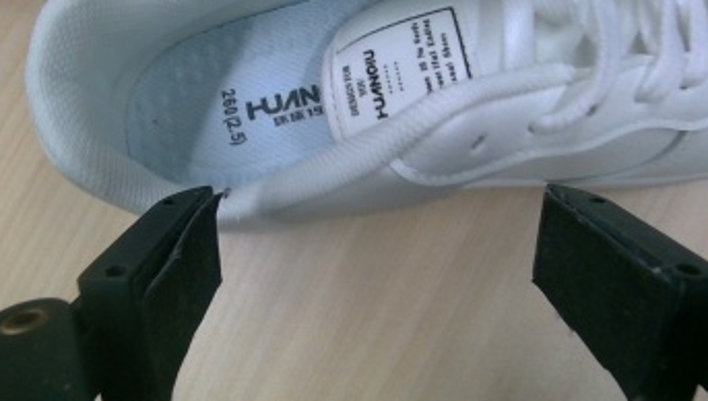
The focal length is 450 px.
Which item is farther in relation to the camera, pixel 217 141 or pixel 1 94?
pixel 1 94

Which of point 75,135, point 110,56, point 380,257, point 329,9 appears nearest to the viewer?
point 75,135

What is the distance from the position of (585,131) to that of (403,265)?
96 mm

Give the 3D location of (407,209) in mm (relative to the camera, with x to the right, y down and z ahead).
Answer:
(23, 4, 192)

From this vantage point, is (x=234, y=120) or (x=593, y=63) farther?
(x=234, y=120)

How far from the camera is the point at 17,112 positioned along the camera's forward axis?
20.2 centimetres

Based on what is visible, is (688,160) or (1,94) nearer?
(688,160)

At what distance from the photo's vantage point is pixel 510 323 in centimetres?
18.9

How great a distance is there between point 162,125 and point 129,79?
0.060 feet

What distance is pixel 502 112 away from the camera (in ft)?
0.357

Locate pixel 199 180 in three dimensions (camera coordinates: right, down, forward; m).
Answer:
(-0.055, -0.007, 0.156)

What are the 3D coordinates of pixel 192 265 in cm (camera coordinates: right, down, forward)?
(-3.0, 1.2, 8.2)

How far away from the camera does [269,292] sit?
0.638 ft

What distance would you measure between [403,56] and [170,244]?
0.089 m

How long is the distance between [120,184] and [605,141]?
131 millimetres

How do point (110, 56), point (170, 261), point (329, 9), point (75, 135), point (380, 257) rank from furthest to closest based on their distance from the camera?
point (380, 257), point (329, 9), point (110, 56), point (75, 135), point (170, 261)

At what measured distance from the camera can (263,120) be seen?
15.5 centimetres

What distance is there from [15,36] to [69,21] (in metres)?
0.143

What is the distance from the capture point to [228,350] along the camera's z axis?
0.637 feet

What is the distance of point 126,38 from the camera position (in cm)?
12.7

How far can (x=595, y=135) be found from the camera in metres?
0.118

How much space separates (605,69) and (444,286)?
10.8 cm

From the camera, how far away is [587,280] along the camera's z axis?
0.085 m
